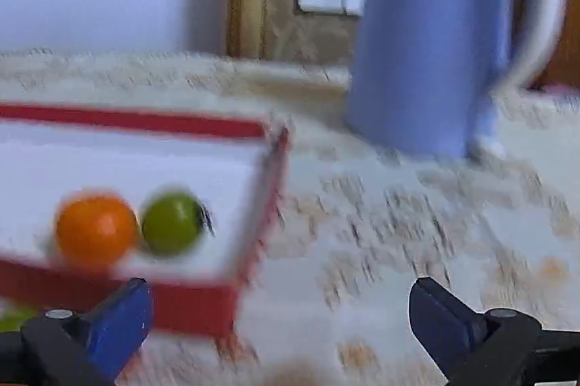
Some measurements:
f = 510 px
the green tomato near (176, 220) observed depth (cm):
24.7
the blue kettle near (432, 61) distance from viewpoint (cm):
39.6
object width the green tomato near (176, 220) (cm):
3.6
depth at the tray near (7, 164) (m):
0.345
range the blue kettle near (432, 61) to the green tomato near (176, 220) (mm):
256
